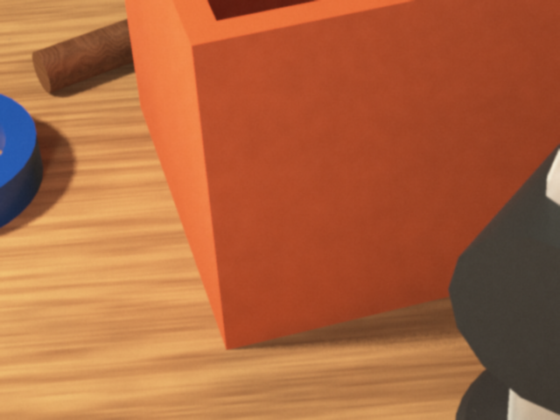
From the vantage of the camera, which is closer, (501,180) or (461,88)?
(461,88)

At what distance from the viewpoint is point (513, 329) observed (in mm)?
512

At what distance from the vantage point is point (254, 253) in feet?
2.120

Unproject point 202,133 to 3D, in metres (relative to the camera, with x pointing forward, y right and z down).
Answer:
(0.597, -0.032, -0.031)

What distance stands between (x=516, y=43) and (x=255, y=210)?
0.131m

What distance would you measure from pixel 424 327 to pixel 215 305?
3.85 inches

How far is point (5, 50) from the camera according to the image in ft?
2.882

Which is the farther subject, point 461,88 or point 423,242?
point 423,242

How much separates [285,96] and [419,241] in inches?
4.45

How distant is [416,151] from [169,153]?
15.1cm

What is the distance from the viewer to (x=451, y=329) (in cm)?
68.2

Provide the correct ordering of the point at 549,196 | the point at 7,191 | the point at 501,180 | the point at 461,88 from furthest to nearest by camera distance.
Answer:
the point at 7,191, the point at 501,180, the point at 461,88, the point at 549,196

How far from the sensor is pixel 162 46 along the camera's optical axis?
0.663 m

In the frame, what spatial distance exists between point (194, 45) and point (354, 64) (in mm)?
69

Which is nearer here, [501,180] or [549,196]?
[549,196]

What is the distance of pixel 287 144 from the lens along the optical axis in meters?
0.613

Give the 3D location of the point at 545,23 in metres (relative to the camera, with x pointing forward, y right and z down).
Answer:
(0.610, 0.110, -0.078)

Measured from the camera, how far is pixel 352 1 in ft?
1.924

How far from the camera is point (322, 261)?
661 millimetres

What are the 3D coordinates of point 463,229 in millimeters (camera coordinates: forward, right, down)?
(673, 84, 9)

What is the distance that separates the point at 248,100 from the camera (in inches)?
23.35

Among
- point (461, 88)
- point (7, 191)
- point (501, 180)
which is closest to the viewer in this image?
point (461, 88)
